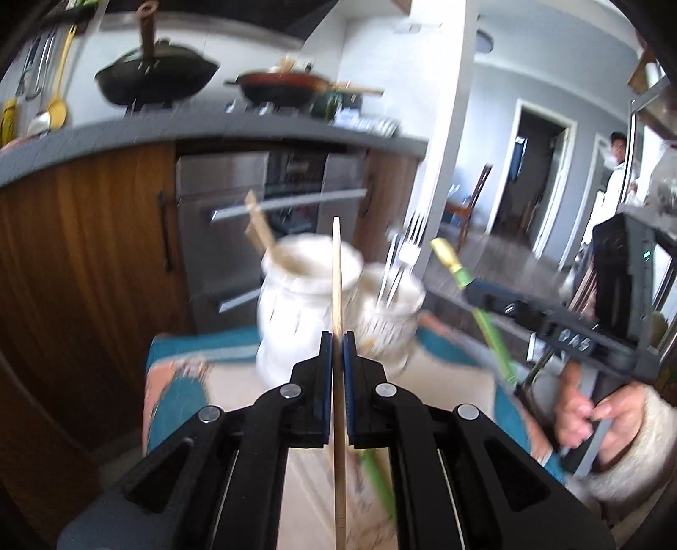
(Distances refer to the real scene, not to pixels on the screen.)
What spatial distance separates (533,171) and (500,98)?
4.817ft

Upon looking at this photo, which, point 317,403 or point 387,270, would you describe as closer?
point 317,403

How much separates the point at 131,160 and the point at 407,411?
0.45 meters

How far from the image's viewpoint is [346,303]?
0.681 feet

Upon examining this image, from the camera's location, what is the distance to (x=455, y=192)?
123.62 inches

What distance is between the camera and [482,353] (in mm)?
1085

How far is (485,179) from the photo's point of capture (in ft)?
6.30

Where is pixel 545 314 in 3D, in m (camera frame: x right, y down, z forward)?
(0.130, 0.023, 0.122)

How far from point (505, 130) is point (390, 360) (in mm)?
3702

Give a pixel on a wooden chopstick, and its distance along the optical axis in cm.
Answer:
(337, 271), 14.6 cm

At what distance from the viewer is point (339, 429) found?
104 mm

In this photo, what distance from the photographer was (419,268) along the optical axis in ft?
4.57

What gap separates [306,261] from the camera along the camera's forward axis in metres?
0.24

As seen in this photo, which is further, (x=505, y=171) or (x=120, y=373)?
(x=505, y=171)

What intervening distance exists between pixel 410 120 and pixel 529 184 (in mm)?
3765

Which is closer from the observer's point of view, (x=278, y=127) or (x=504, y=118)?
(x=278, y=127)

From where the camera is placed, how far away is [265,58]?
79.3 centimetres

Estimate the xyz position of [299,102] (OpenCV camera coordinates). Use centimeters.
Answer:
(-11.5, -56.3, 69.6)
